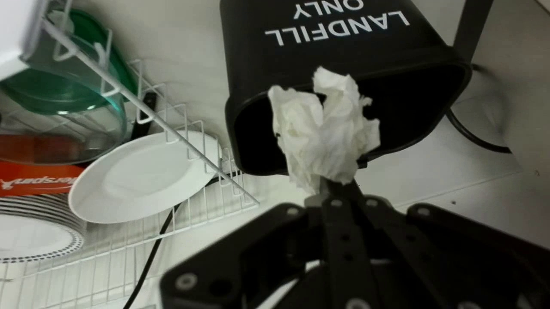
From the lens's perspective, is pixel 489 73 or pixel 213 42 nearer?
pixel 213 42

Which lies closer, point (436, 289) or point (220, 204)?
point (436, 289)

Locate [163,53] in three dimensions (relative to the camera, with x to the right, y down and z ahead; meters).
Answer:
(-0.129, -0.116, 0.356)

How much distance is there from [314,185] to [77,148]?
0.381m

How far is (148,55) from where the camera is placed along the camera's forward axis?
0.354 m

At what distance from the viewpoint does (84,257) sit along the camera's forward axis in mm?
642

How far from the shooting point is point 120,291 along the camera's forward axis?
0.599 m

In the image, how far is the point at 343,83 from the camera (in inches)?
5.88

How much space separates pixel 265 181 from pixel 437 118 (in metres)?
0.374

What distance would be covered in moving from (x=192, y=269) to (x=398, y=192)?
0.510 meters

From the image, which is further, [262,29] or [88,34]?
[88,34]

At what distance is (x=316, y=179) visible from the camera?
154 mm

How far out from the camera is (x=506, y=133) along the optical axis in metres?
0.437

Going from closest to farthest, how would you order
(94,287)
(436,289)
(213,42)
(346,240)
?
1. (436,289)
2. (346,240)
3. (213,42)
4. (94,287)

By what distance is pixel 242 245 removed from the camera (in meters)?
0.100

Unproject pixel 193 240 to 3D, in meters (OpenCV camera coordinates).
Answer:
(-0.161, 0.163, 0.603)

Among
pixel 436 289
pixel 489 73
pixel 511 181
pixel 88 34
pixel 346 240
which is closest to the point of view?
pixel 436 289

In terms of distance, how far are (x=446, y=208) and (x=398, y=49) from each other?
0.403 metres

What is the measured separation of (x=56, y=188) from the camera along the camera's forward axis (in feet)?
1.460

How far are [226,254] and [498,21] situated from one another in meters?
0.455

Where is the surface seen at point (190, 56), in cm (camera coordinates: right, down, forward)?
(-10.2, -11.6, 36.7)

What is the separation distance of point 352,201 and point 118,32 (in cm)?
30.8

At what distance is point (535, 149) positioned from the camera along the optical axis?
1.277 feet
